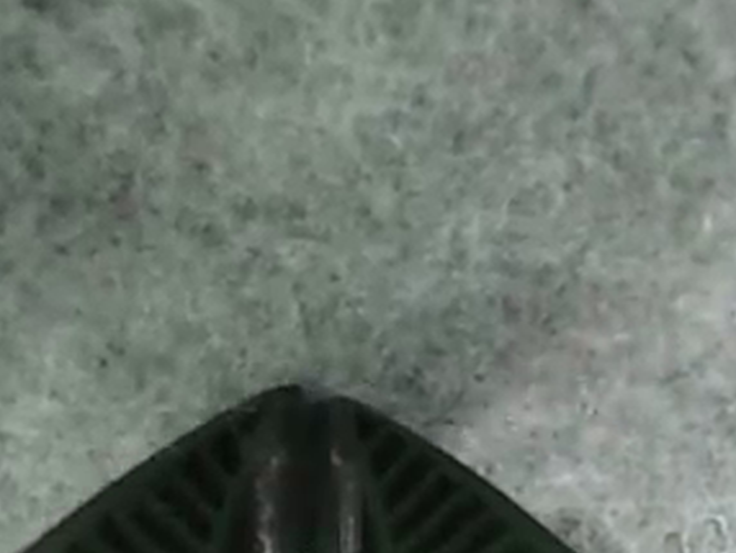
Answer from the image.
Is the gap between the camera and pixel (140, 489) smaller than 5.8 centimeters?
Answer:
nope
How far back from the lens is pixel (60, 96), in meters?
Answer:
Around 0.131 meters.
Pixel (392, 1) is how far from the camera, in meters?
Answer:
Approximately 0.132 meters.
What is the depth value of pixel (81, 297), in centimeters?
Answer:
It's roughly 13.8 centimeters from the lens.
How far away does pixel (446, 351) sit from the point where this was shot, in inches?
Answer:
The depth is 5.8 inches.
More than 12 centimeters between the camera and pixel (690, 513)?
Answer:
yep
